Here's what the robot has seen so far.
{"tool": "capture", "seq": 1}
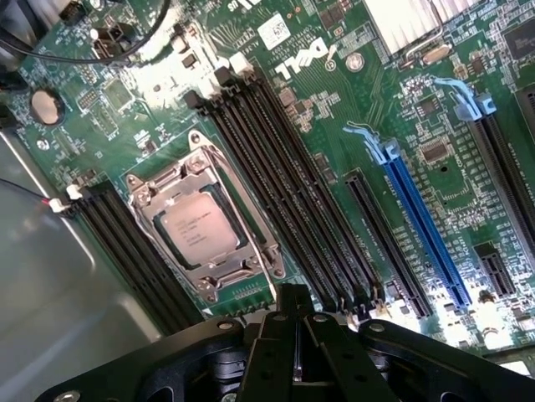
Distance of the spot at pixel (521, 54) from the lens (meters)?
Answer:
The depth is 0.14m.
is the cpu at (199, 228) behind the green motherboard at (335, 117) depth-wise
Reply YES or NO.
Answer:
YES.
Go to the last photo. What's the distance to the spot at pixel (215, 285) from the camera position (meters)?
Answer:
Estimated at 0.22m.
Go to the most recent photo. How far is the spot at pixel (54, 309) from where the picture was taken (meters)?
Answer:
0.20m.
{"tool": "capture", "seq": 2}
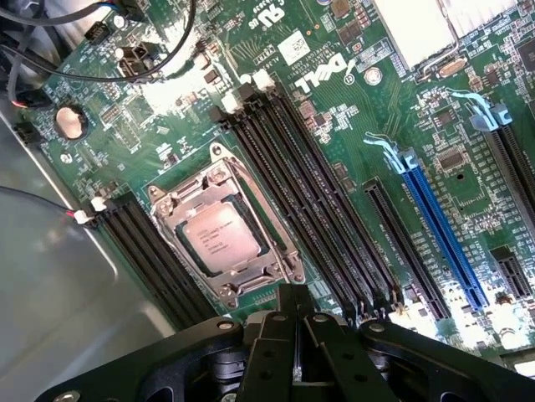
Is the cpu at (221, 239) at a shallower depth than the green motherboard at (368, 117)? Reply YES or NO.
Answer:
NO.
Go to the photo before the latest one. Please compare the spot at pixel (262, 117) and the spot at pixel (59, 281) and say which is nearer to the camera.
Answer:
The spot at pixel (262, 117).
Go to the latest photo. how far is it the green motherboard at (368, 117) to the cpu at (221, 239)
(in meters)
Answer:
That's roughly 0.11m.
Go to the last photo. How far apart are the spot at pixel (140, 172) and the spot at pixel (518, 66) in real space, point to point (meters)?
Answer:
The distance is about 0.21m.
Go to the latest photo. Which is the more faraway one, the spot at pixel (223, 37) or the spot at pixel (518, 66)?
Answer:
Looks like the spot at pixel (223, 37).
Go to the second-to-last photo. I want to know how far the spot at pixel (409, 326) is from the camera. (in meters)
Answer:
I'd estimate 0.20m.
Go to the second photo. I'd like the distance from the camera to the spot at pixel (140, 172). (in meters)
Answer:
Maybe 0.22m.
